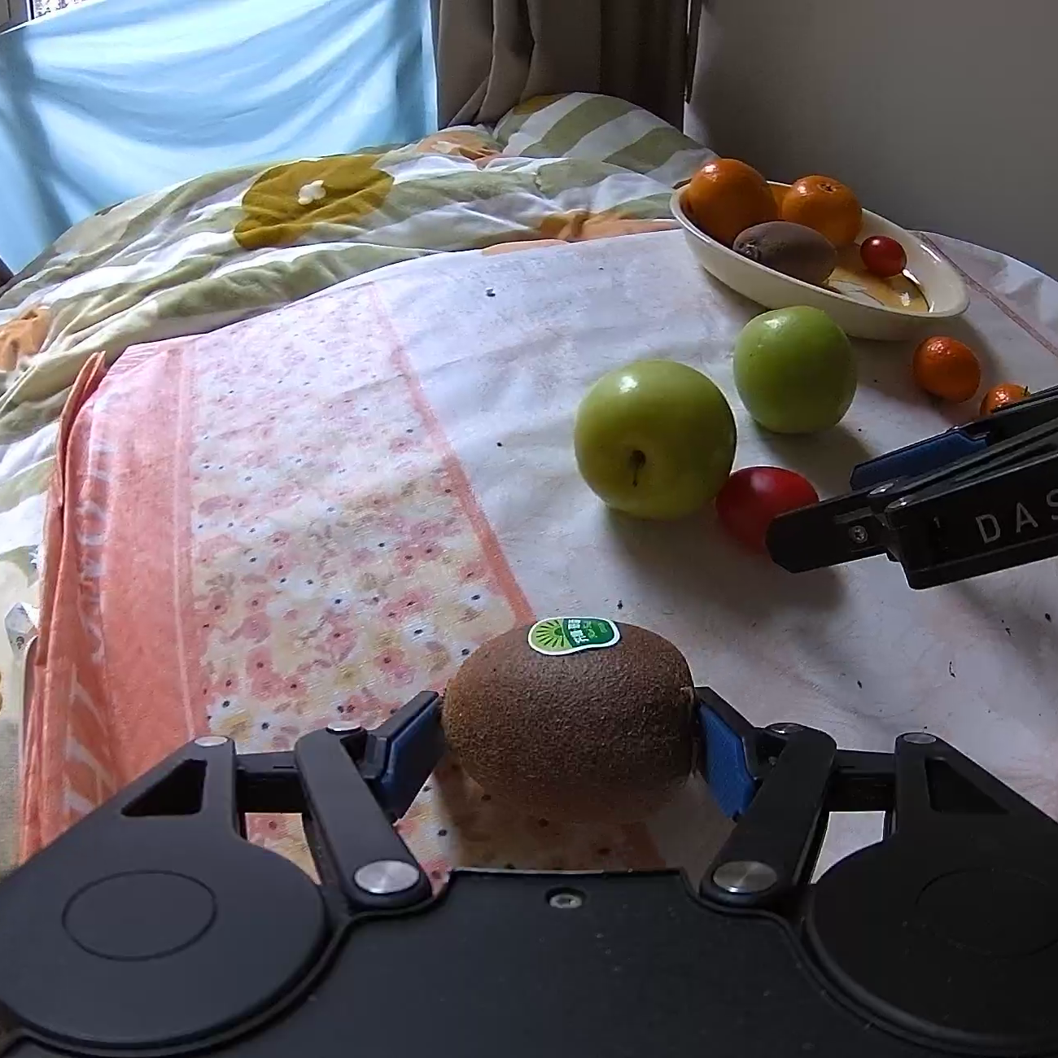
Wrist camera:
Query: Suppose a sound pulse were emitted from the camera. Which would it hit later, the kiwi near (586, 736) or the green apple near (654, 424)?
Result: the green apple
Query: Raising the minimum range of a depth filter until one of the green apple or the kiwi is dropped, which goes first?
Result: the kiwi
